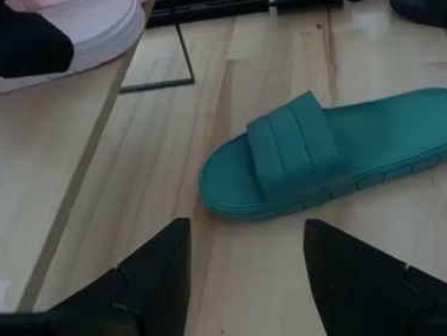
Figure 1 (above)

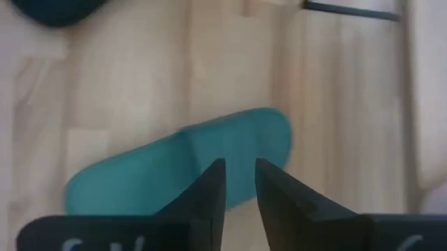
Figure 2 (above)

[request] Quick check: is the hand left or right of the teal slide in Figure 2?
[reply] Right
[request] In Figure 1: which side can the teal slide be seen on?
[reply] Right
